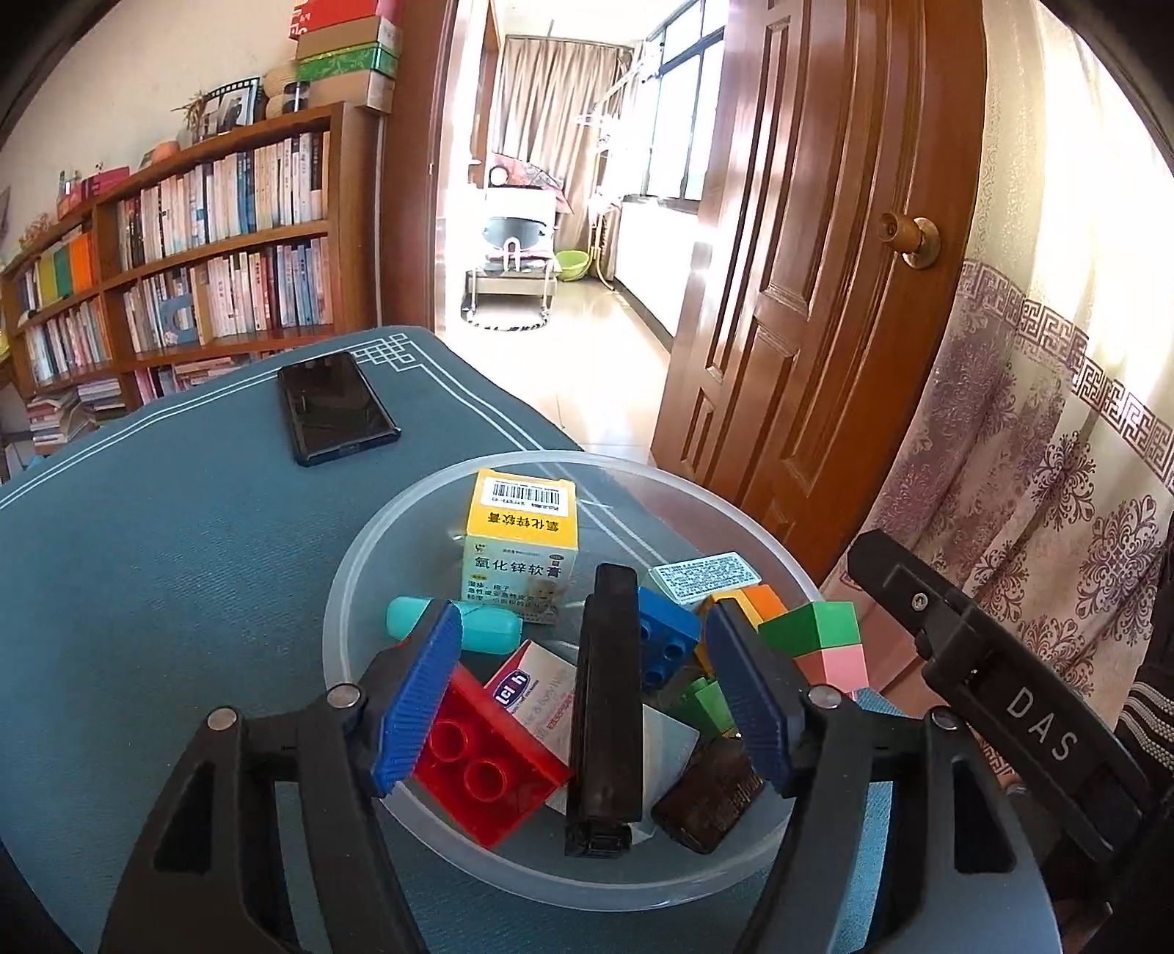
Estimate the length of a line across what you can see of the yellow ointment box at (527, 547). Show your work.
True size ~ 4.3 cm
Endpoints: (463, 538), (576, 555)
Apparent size = sqrt((576 - 463)**2 + (555 - 538)**2) = 114 px
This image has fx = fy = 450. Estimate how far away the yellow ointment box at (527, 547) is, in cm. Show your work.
Depth = focal length * true size / apparent size = 450 * 4.3 / 114 = 17.0 cm
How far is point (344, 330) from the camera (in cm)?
84.9
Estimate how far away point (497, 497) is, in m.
0.181
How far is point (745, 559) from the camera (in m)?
0.236
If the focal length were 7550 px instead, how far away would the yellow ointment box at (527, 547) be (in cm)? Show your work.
Depth = focal length * true size / apparent size = 7550 * 4.3 / 114 = 284.8 cm
